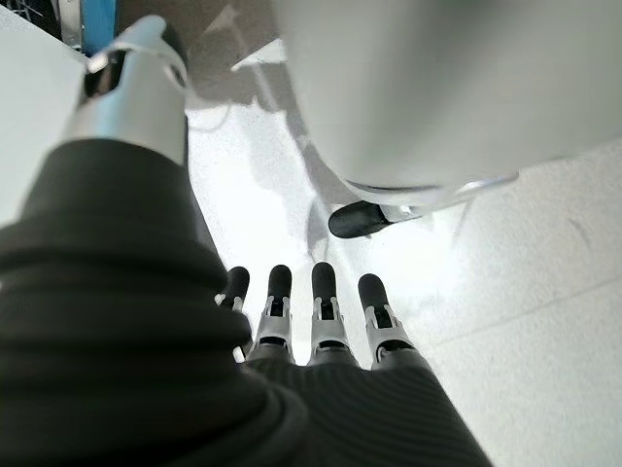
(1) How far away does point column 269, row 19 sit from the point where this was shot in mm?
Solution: Looks like 605 millimeters.
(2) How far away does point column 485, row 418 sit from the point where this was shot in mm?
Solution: Looks like 504 millimeters.
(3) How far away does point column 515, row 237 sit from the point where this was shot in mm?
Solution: Looks like 479 millimeters.
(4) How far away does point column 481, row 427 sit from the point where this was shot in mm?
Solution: Looks like 505 millimeters.
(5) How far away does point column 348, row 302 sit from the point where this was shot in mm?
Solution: Looks like 564 millimeters.
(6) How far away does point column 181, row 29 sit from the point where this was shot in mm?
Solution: Looks like 663 millimeters.
